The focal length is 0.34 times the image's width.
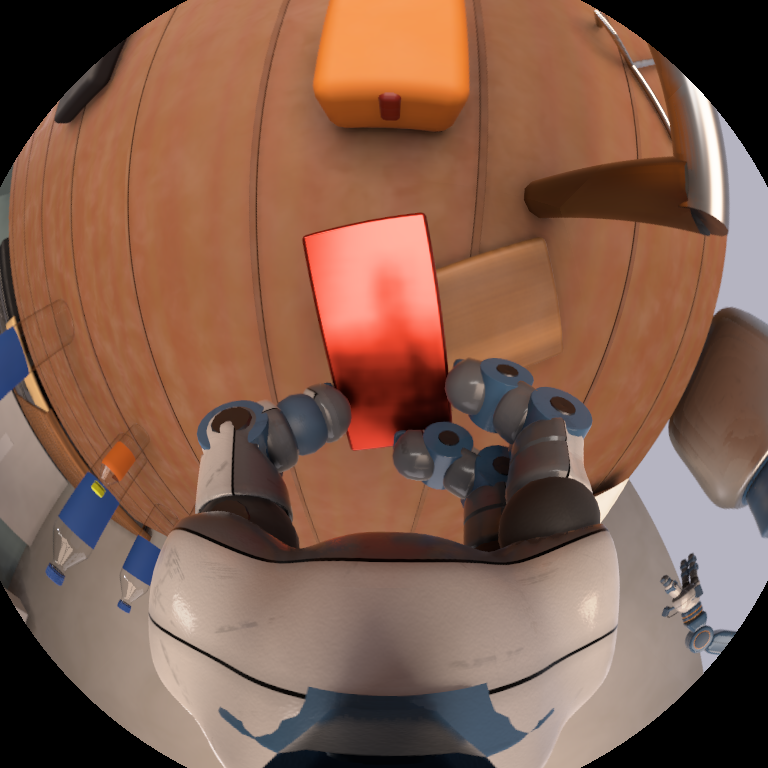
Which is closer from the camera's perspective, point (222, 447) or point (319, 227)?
point (222, 447)

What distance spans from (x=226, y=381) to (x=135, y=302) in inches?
5.56

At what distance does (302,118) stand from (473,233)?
0.148 meters

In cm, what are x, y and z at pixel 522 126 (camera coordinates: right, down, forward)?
(9.8, -18.2, 9.9)

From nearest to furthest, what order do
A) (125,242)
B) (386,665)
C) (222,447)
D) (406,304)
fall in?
(386,665) < (222,447) < (406,304) < (125,242)

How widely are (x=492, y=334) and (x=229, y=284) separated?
20.8 centimetres

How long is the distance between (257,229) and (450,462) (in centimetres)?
19.2

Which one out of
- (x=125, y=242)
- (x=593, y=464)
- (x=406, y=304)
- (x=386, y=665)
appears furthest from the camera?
(x=593, y=464)

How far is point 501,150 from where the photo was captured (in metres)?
0.114

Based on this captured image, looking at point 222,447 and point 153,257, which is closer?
point 222,447

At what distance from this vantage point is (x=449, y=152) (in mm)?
120

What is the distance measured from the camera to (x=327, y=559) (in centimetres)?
3.0

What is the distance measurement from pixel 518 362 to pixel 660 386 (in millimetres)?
260

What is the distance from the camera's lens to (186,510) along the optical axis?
0.405m

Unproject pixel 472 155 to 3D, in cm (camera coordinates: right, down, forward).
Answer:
(5.9, -15.3, 11.9)

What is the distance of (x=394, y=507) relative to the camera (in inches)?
12.50

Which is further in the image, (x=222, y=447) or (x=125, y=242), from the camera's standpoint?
(x=125, y=242)

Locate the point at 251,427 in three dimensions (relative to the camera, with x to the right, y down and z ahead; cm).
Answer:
(-4.2, 1.4, 7.4)

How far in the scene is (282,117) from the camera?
0.103m

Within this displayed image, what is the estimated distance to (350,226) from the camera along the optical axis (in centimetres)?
8.6

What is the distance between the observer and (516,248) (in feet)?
0.473

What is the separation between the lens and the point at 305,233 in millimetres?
154

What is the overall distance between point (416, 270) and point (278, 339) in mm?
144
